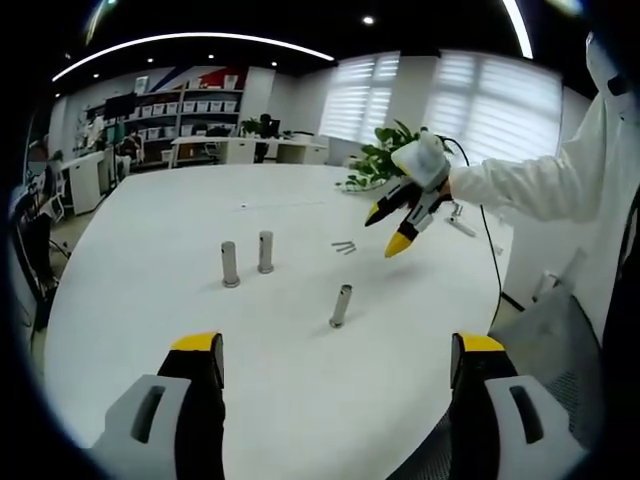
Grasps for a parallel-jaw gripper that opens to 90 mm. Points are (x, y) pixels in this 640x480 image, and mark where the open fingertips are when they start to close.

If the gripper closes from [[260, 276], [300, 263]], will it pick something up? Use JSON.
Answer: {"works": false, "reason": "misses"}

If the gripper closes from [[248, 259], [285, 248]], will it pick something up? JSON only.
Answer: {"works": true}

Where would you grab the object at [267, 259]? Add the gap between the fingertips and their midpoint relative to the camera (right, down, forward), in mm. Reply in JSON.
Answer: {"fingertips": [[251, 251], [278, 252]], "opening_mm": 41, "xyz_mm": [-103, 12, 309]}

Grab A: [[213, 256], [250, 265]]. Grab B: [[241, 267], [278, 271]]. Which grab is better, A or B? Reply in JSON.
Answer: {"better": "A", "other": "misses"}

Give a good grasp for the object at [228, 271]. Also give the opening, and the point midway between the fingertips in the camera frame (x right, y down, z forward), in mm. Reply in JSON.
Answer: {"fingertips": [[215, 265], [243, 262]], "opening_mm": 41, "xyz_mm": [-142, 28, 265]}

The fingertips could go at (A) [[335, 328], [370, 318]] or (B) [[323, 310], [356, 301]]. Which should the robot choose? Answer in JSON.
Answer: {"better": "B", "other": "misses"}

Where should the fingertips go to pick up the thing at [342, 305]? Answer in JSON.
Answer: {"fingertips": [[328, 303], [353, 308]]}

